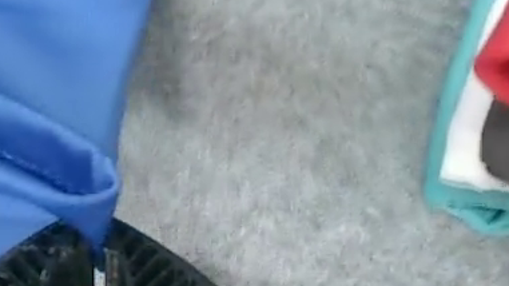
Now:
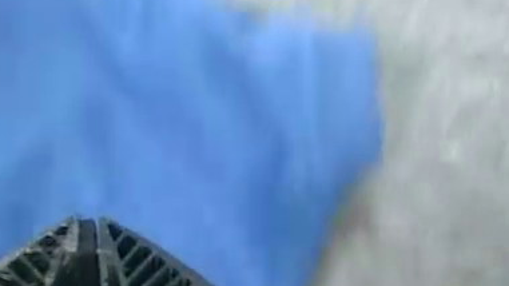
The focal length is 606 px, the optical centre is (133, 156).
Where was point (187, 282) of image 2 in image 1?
on the gripper
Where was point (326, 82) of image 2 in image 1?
out of view
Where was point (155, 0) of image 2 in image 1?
out of view
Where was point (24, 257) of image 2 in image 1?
on the gripper
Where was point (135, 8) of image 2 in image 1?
out of view
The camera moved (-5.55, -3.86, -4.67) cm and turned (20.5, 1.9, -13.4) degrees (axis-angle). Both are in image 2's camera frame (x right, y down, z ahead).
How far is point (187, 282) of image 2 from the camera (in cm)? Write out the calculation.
In image 1: it moves with the camera, so can't triangulate
Depth ≈ 10.9 cm
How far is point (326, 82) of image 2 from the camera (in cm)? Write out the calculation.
In image 1: out of view, so can't triangulate
Depth ≈ 22.4 cm
